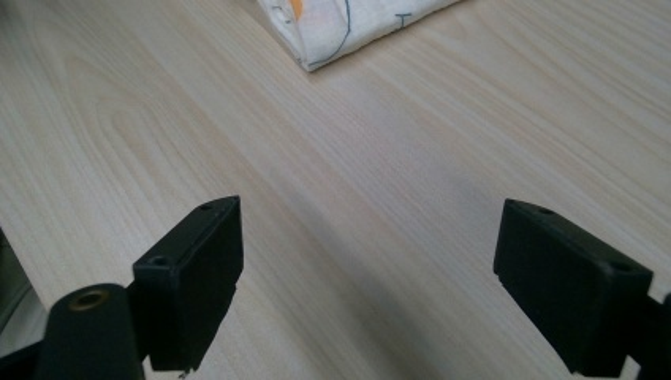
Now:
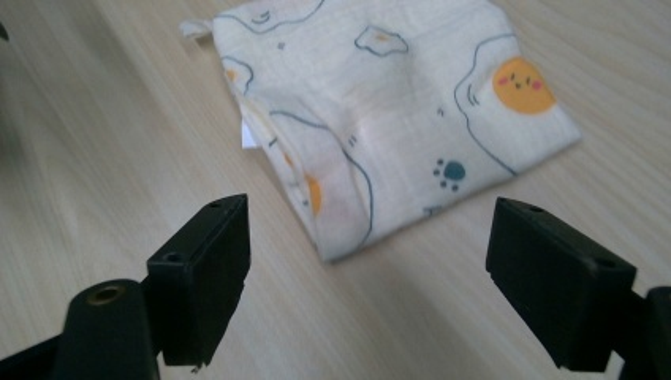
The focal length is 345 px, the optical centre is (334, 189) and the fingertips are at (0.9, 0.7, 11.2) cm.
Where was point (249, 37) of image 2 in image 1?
out of view
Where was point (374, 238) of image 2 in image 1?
[353, 40]
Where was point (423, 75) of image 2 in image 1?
out of view
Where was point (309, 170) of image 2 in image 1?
out of view
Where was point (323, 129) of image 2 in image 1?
out of view
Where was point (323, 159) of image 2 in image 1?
out of view
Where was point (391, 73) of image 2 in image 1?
out of view
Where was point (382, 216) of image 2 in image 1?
[358, 19]
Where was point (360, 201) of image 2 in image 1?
[337, 7]
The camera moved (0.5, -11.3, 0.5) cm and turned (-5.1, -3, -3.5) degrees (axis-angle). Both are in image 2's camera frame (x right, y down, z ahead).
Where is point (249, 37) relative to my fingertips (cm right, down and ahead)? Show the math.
In image 1: out of view, so can't triangulate
Depth ≈ 18.8 cm
Right of the camera = (x − centre x) × depth / focal length = (249 − 334) × 18.8 / 345 = -4.6 cm
Down from the camera = (y − centre y) × depth / focal length = (37 − 189) × 18.8 / 345 = -8.3 cm
From the fingertips = (right, down, depth) − fingertips = (-4.6, -8.3, 18.8) − (0.9, 0.7, 11.2) = (-5.5, -9.0, 7.6) cm
Between the fingers? no
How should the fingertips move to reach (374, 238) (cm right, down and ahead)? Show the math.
In image 1: (353, 40)
Lens distortion: small
With the camera's turn undone = (353, 40) rotated by (5.1, 3, 3.5) degrees = (383, 3)
Parallax in y = 3 − 238 = -235 px
Pixels from centre = 3 − 189 = -186 px
Depth = (focal length × move down − pixels from centre × move ahead) / parallax = (345 × (-11.3) − (-186) × 0.5) / (-235) = (-3898.5 − (-93)) / (-235) = -3805.5 / (-235) = 16.2 cm
Right of the camera = (x − centre x) × depth / focal length = (374 − 334) × 16.2 / 345 = 1.9 cm
Down from the camera = (y − centre y) × depth / focal length = (238 − 189) × 16.2 / 345 = 2.3 cm
From the fingertips = (right, down, depth) − fingertips = (1.9, 2.3, 16.2) − (0.9, 0.7, 11.2) = (1.0, 1.6, 5.0) cm
Between the fingers? no
